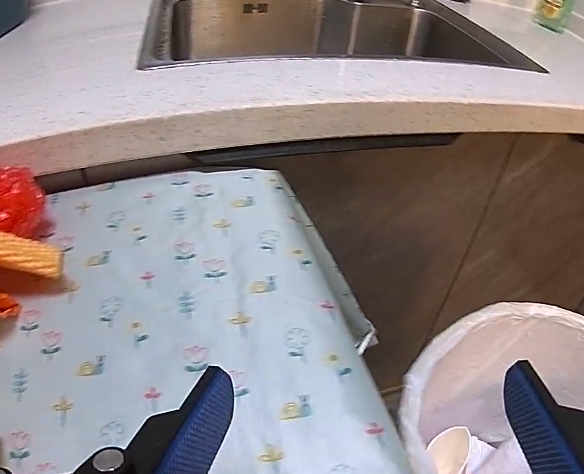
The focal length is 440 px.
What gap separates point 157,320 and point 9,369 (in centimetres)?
11.9

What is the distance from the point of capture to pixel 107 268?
1.067ft

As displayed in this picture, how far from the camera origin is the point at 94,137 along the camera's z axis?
1.181ft

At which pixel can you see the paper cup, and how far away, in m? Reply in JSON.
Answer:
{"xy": [453, 466], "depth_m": 0.429}

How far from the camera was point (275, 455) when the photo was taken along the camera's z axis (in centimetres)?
22.8

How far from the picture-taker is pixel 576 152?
1.821 ft

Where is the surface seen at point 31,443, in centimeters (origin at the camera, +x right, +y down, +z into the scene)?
(-16.7, 12.3, 21.9)

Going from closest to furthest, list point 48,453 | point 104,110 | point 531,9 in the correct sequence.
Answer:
point 48,453 → point 104,110 → point 531,9

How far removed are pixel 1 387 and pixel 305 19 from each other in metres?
0.796

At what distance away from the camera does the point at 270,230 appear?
0.361 m

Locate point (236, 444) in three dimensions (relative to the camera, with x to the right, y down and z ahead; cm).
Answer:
(-3.5, 11.7, 23.2)

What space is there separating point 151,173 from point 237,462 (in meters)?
0.290

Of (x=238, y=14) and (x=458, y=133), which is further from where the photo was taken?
(x=238, y=14)

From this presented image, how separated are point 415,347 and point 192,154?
618 mm

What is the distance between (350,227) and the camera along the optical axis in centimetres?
54.4

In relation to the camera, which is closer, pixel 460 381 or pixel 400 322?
pixel 460 381

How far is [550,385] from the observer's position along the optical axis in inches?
14.53

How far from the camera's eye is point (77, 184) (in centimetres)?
40.8
